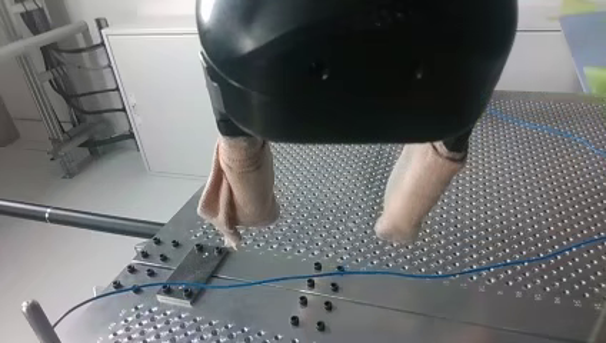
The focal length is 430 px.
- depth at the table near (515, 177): 0.70 meters.
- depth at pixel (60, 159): 2.15 meters.
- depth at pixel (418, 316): 0.48 meters.
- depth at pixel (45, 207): 0.77 meters.
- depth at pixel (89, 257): 1.69 meters.
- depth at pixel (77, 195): 2.03 meters.
